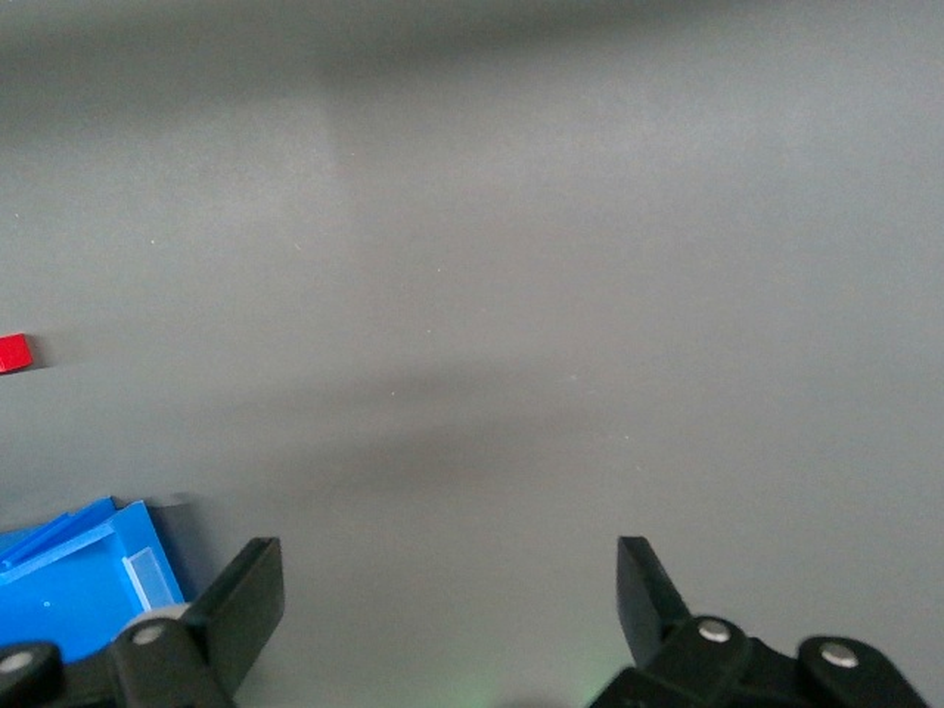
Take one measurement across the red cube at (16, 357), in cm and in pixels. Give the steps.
Actual size ≈ 4.1 cm
Endpoints: (16, 334), (16, 370)
Size in pixels = 370 - 334 = 36 px
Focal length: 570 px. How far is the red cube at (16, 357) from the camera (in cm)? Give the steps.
Depth = focal length · actual size / size in pixels = 570 · 4.1 / 36 = 64.9 cm
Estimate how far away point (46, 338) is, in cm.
62.6
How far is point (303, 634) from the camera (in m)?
0.703
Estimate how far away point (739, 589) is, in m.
0.637
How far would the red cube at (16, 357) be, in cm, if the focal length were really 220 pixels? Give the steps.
Depth = focal length · actual size / size in pixels = 220 · 4.1 / 36 = 25.1 cm
